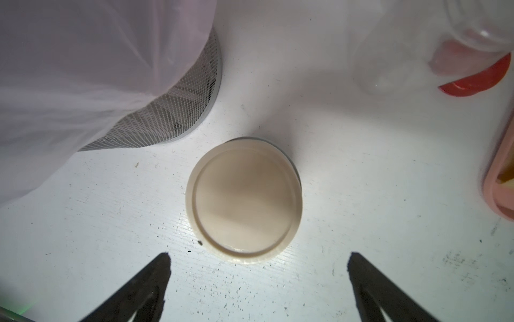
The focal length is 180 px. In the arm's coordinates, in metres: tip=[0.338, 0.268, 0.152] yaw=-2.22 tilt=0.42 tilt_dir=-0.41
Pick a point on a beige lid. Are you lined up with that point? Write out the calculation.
Beige lid: at (243, 199)
Going straight down, the gripper lands at: (263, 236)
Gap right in the picture ≈ -0.013 m
Gap up in the picture ≈ 0.023 m
Picture right, in the arm's axes = (cos(yaw), sin(yaw)) = (cos(-2.22), sin(-2.22)) = (-0.605, -0.797)
Picture up, in the arm's axes = (-sin(yaw), cos(yaw)) = (0.797, -0.605)
Move = gap right × picture right + gap up × picture up = -0.013 × (-0.605, -0.797) + 0.023 × (0.797, -0.605) = (0.026, -0.004) m
Goal = tip + move = (0.338, 0.268) + (0.026, -0.004) = (0.364, 0.264) m
Length of the move = √(0.026² + (-0.004)²) = 0.026 m
Lined up (within 0.02 m)? 0.026 ≥ 0.02, so no
